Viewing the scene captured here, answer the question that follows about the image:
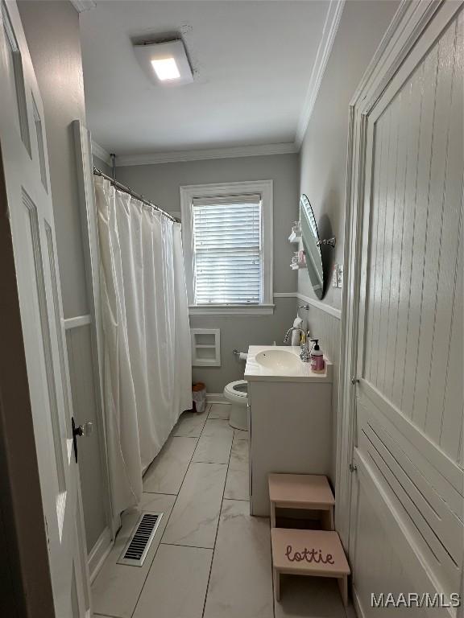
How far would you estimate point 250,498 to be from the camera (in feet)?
5.23

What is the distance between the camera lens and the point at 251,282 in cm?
291

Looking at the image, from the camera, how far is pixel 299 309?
2.61m

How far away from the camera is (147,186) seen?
2854 mm

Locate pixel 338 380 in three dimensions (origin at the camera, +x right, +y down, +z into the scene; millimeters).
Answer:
(532, 356, 1334)

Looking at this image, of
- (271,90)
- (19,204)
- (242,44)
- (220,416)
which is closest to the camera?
(19,204)

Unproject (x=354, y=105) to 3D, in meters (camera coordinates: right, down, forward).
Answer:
(0.50, -0.83, 1.09)

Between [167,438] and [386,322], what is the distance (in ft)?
6.66

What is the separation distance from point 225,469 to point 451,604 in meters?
1.62

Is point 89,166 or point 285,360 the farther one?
point 285,360

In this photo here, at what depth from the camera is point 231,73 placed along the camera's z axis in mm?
1713

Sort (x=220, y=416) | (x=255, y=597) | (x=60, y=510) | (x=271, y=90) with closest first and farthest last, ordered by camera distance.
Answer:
(x=60, y=510) < (x=255, y=597) < (x=271, y=90) < (x=220, y=416)

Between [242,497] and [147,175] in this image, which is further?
[147,175]

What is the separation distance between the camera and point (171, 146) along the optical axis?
103 inches

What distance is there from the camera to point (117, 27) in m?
1.37

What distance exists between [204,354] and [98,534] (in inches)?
71.1

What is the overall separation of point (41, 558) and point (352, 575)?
139 cm

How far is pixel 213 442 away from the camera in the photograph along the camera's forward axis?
2.31m

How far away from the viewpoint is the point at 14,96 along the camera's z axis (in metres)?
0.50

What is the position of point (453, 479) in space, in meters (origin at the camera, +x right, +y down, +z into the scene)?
(0.46, 0.35, 0.55)

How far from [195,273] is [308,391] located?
1.91 m

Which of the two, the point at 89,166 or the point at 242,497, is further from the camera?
the point at 242,497

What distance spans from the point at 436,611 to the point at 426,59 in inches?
50.6
